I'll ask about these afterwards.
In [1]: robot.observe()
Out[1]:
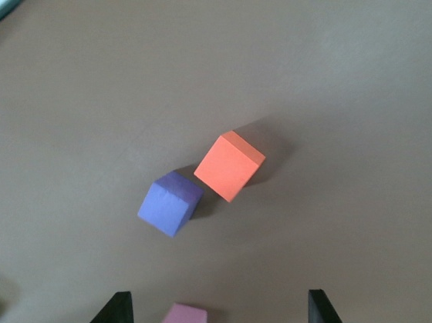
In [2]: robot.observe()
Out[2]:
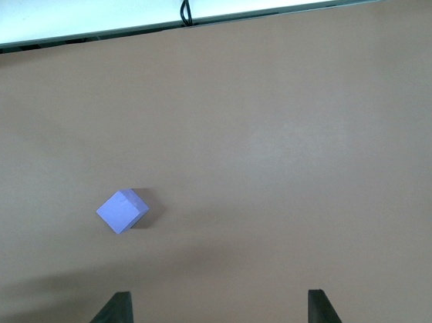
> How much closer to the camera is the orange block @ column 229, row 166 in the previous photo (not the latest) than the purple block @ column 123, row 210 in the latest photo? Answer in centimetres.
18.0 cm
